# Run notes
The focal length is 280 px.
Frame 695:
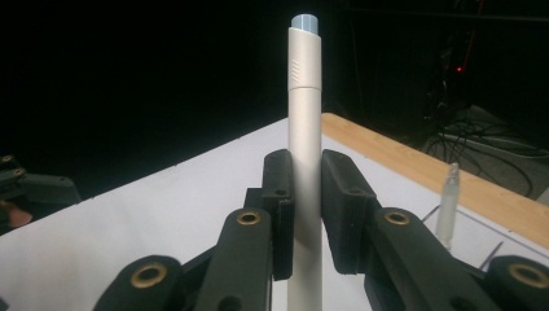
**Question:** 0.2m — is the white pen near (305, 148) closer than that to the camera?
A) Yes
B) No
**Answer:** A

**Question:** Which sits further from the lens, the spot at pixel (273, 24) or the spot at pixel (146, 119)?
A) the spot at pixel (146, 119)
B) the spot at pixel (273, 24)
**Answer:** B

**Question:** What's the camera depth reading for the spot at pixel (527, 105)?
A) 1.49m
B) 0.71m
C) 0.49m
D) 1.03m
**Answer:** A

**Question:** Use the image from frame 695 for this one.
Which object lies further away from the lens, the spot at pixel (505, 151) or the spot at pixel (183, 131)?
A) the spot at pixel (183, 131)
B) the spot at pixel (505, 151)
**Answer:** B

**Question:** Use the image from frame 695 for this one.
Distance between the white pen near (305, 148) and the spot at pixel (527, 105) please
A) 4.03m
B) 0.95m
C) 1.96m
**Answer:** C

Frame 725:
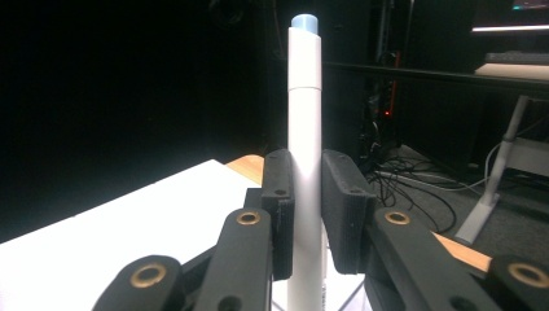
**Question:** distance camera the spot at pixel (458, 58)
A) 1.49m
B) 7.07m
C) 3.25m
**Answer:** A

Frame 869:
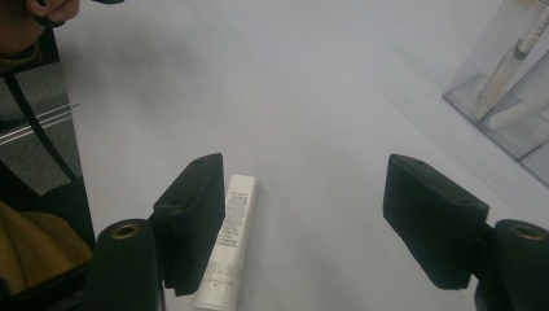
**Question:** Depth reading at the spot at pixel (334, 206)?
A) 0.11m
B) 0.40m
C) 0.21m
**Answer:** C

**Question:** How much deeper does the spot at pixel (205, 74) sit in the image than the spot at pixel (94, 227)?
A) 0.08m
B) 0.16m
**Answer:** A

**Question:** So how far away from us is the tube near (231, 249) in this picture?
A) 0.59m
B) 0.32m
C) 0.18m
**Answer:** C

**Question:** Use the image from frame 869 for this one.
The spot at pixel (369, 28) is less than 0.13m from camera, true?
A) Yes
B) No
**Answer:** B

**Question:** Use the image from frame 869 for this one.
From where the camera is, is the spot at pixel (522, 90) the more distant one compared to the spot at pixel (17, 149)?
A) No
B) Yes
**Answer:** A

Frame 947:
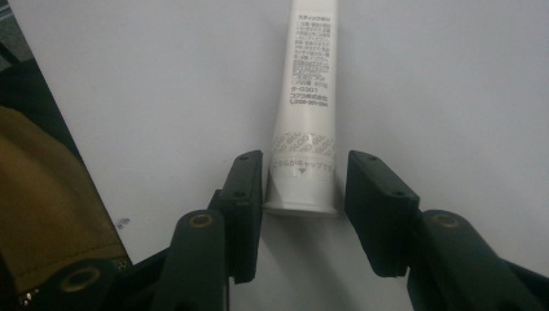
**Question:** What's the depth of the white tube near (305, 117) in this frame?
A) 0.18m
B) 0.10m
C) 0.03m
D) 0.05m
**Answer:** B

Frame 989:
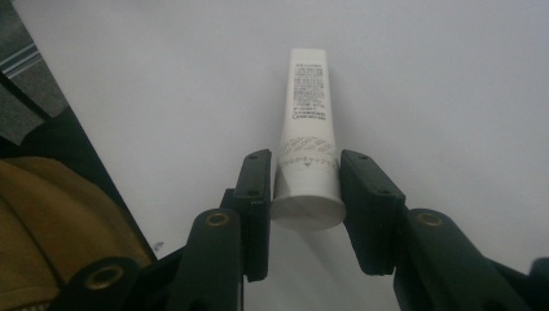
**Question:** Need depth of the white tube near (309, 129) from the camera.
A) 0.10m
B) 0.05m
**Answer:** A

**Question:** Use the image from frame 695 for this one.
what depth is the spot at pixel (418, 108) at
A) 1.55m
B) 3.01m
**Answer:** A

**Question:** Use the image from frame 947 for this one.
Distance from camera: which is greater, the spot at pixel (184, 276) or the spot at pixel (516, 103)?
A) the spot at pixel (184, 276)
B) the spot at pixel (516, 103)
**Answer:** B

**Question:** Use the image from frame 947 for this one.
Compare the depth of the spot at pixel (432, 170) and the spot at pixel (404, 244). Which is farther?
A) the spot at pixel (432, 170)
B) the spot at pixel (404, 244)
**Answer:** A

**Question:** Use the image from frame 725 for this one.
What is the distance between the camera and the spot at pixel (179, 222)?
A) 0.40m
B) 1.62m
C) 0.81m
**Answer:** A

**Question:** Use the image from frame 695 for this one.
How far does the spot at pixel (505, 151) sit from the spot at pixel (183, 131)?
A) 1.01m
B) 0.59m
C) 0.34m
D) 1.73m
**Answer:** D

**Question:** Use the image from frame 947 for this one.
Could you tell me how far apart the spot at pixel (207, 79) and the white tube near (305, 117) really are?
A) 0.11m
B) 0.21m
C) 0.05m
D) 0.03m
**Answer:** C

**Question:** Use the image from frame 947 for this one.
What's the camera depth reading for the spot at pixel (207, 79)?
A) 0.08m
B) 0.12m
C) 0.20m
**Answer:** B

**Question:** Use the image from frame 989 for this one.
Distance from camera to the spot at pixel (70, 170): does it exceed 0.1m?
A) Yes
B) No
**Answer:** A

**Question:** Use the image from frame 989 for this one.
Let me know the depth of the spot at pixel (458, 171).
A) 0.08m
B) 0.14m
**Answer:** B

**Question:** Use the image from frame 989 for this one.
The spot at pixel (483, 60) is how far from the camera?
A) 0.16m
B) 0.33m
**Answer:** A

